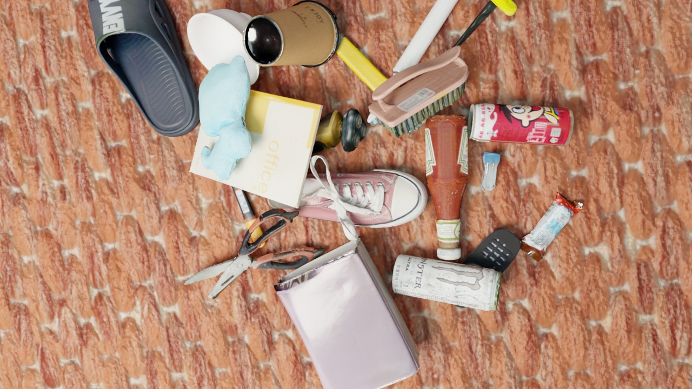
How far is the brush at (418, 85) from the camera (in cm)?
67.2
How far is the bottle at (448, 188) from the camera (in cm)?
71.0
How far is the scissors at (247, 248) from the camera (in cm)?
73.9
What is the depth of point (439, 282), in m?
0.68
